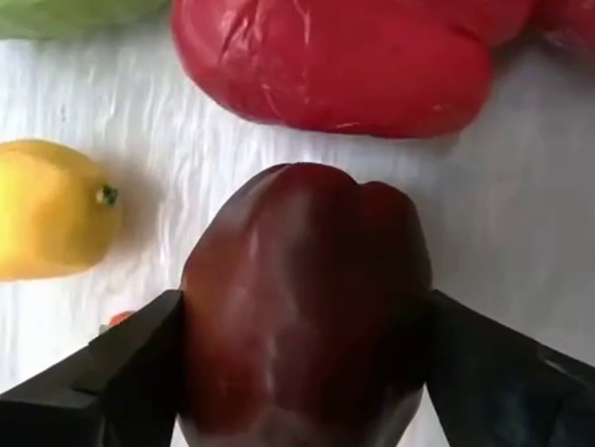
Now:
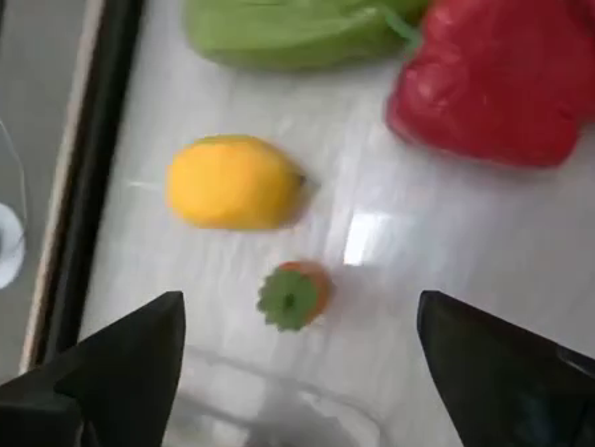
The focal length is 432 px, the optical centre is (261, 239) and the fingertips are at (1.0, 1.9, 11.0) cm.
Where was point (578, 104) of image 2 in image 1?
[484, 11]
